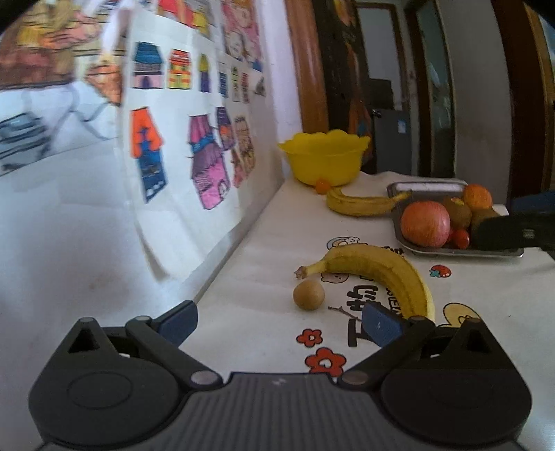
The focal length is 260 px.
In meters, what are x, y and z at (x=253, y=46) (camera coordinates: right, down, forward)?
(-0.060, -0.431, 0.450)

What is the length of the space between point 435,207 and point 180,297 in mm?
311

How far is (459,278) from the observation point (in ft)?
0.778

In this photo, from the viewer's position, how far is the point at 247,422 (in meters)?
0.043

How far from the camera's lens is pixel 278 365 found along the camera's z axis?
18.1 centimetres

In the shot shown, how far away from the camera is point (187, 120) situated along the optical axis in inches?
9.49

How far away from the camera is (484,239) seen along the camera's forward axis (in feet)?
0.896

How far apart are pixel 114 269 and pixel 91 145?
3.51 inches

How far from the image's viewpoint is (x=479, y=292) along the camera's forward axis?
0.687 feet

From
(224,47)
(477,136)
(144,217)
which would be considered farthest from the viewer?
(477,136)

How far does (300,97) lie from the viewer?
630mm

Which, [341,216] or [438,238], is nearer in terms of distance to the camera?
[438,238]

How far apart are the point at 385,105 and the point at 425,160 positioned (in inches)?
26.69

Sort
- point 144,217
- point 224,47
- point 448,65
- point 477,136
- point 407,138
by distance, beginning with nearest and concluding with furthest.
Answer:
point 144,217 → point 224,47 → point 477,136 → point 448,65 → point 407,138

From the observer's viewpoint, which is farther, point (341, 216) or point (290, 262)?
point (341, 216)

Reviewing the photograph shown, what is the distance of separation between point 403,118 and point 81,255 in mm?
2217

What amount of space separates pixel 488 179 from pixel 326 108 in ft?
3.613

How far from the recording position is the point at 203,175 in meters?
0.279

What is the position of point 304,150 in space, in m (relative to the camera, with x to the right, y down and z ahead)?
(0.064, -0.241, 0.662)

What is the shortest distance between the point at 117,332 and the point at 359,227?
36.3 centimetres

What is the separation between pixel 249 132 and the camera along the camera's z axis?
433 mm

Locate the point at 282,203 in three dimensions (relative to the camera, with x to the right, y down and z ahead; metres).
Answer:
(0.005, -0.073, 0.513)

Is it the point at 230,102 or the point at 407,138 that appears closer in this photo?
the point at 230,102
